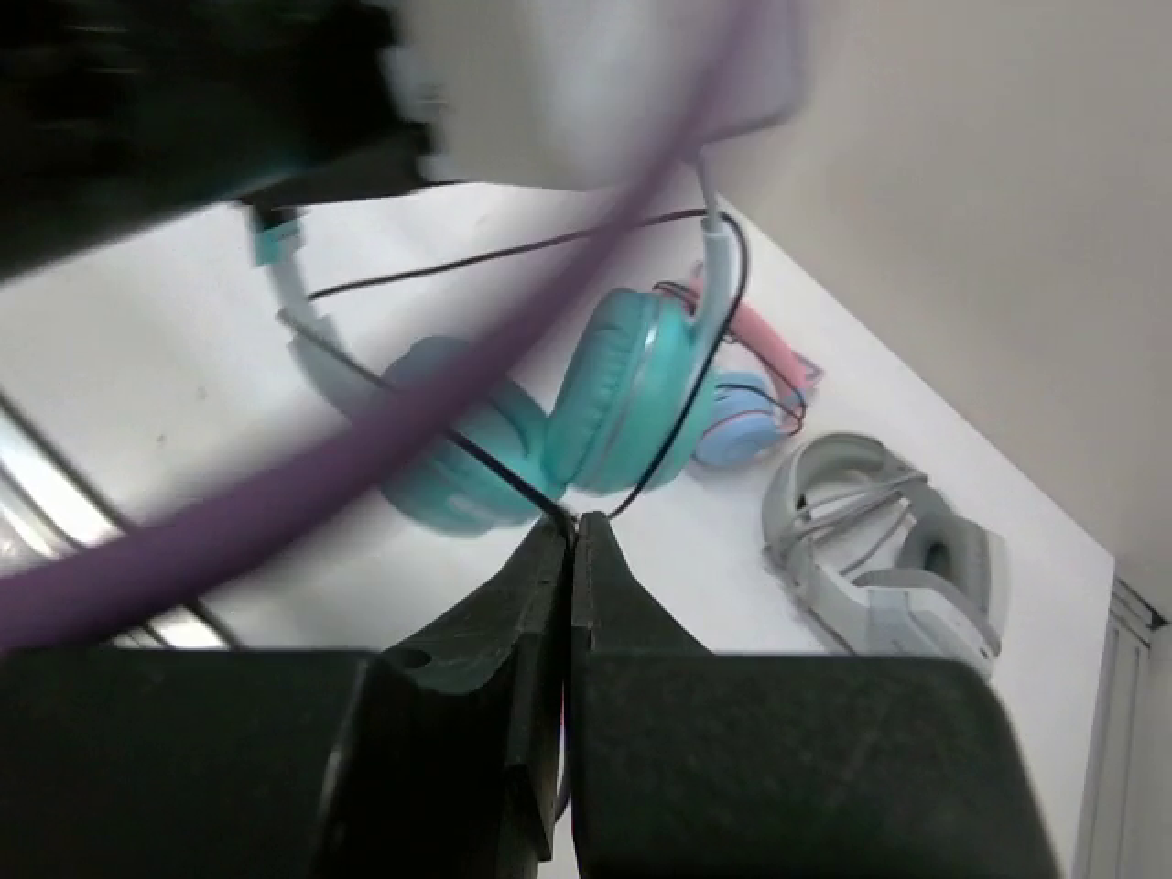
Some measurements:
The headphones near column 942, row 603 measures 0.21 meters across.
